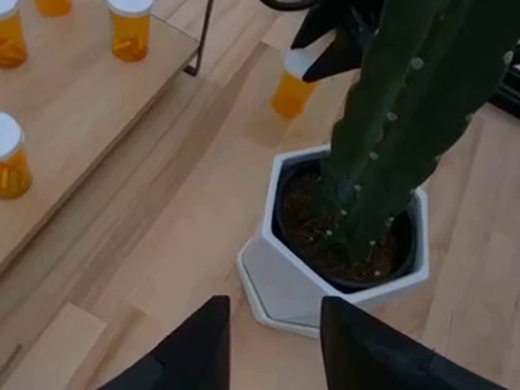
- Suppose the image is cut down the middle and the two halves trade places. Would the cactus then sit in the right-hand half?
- No.
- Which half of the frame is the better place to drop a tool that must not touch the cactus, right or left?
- Left.
